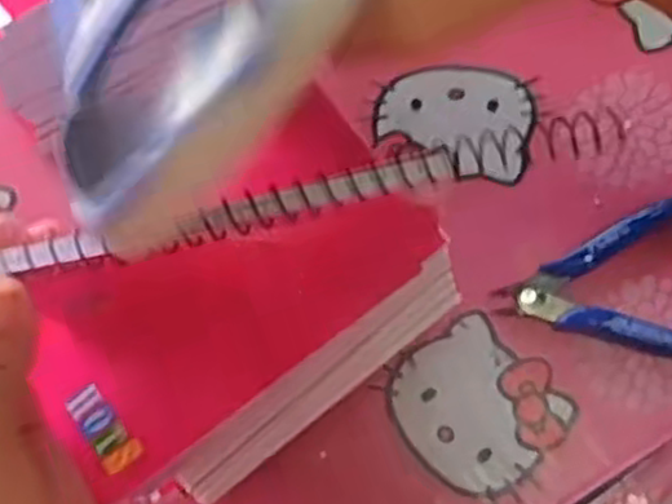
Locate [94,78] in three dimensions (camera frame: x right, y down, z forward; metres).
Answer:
(-0.054, -0.039, 0.213)

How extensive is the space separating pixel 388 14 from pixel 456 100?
0.824 ft

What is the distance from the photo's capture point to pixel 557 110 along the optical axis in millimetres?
469

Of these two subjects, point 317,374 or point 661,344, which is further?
point 661,344

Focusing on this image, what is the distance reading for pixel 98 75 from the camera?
0.213m

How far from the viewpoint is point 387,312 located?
370 mm

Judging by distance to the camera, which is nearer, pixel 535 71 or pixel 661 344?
pixel 661 344

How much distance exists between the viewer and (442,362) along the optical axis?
440 mm

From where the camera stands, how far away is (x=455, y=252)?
1.483 ft

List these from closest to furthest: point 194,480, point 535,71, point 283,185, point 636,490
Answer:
point 283,185
point 194,480
point 636,490
point 535,71

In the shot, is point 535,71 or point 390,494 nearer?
point 390,494

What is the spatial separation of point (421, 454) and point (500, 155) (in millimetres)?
155

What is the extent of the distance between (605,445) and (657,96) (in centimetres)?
18.5

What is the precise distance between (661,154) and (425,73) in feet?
0.431

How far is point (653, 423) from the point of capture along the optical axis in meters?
0.415

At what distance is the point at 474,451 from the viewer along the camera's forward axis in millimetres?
424

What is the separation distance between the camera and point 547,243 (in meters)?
0.448

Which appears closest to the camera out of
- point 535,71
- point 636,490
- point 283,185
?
point 283,185

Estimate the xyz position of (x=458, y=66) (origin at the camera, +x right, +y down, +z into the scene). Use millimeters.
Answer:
(65, -99, 481)

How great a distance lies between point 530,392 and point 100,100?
27.6 centimetres

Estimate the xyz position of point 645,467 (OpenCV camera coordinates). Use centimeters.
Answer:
(14.4, 10.1, 41.4)

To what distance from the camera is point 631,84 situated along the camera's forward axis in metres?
0.468

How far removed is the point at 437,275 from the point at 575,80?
0.166 m
